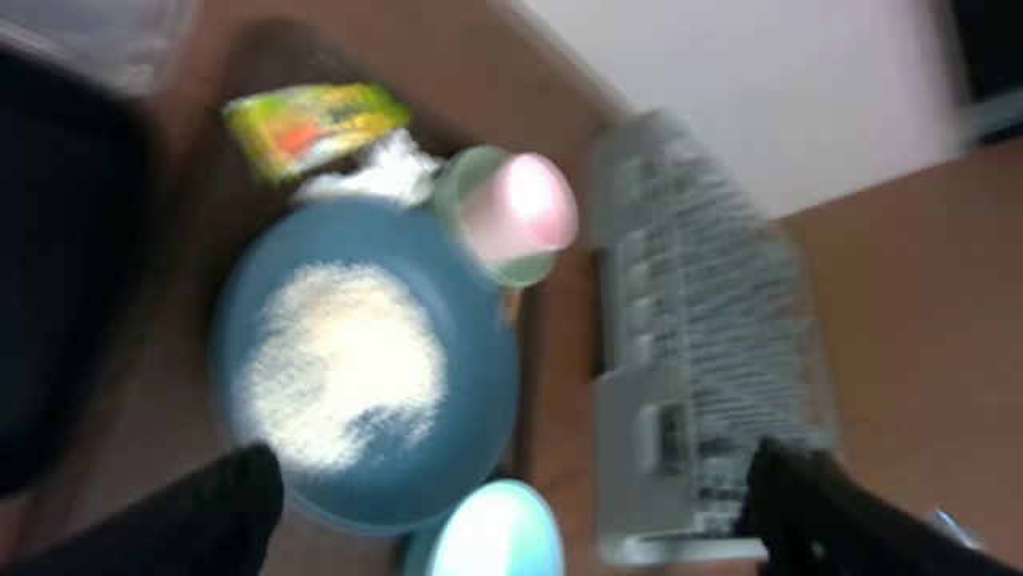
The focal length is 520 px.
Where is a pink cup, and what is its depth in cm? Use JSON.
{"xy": [517, 213], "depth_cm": 37.6}
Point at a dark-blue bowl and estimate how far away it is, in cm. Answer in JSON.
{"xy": [392, 493], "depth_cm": 32.6}
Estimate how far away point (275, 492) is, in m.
0.096
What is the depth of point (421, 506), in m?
0.318
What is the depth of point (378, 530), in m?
0.276
